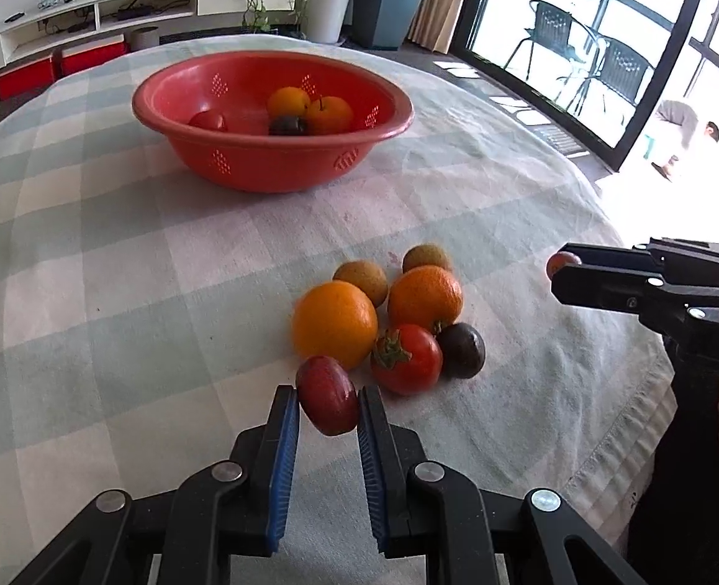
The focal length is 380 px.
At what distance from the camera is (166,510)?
66 millimetres

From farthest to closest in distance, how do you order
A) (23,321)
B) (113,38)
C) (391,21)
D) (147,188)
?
(391,21) → (113,38) → (147,188) → (23,321)

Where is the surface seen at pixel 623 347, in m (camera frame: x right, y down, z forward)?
(0.194, 0.038, 0.230)

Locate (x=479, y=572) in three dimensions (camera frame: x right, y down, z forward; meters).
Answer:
(0.022, 0.048, 0.051)

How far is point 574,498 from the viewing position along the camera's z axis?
15.5 cm

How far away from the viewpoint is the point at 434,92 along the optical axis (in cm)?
44.4

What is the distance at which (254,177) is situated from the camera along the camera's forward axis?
218mm

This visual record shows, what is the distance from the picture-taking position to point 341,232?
0.24 metres

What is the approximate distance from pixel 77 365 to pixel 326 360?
12.9 centimetres

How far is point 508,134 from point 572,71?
2.38 metres

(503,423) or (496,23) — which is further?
(496,23)

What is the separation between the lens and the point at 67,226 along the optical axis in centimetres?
19.8

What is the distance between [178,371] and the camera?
0.536 ft

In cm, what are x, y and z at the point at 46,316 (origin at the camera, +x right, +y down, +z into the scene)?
(-17.1, 1.2, 15.9)

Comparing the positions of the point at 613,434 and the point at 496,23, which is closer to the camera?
the point at 613,434

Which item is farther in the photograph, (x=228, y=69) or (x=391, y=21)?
(x=391, y=21)

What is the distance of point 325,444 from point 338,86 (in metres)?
0.29

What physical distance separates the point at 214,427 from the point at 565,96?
279.7 centimetres

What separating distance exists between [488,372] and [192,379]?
153mm

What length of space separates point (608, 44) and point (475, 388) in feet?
8.68

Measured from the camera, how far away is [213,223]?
22.7 cm

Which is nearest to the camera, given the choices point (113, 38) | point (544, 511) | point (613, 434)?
point (544, 511)

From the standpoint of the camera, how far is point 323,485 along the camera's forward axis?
0.480ft
